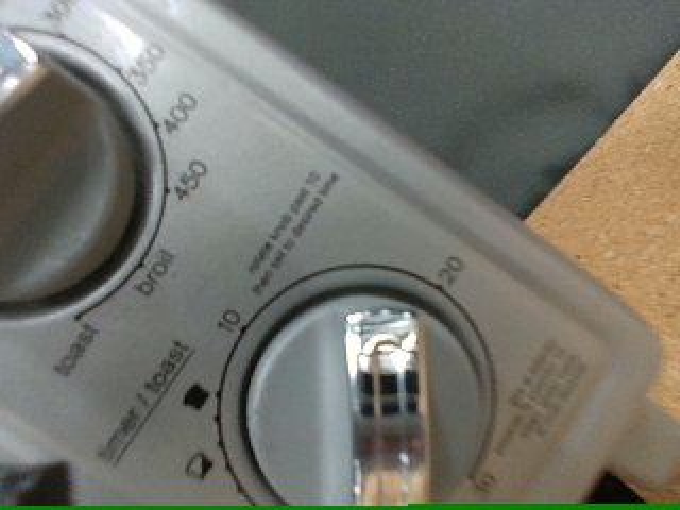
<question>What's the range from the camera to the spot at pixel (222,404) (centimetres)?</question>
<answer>Somewhere near 9.7cm.</answer>
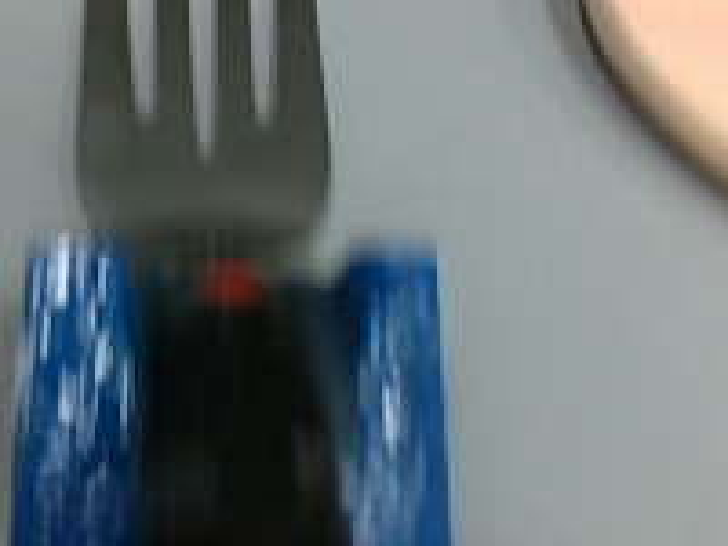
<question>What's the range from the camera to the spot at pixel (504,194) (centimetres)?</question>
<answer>Somewhere near 20.0cm.</answer>
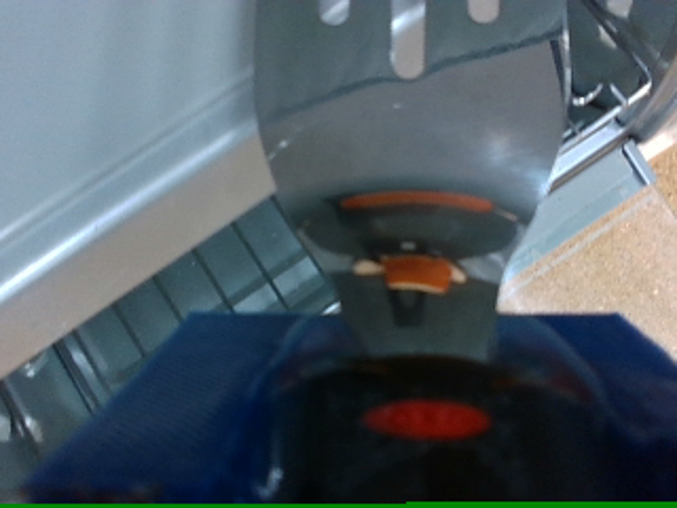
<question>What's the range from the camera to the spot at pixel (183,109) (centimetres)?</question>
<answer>Somewhere near 13.5cm.</answer>
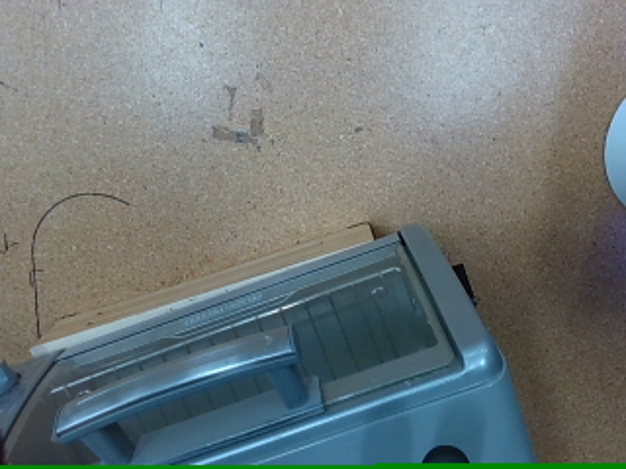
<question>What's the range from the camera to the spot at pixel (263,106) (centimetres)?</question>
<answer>Somewhere near 51.6cm.</answer>
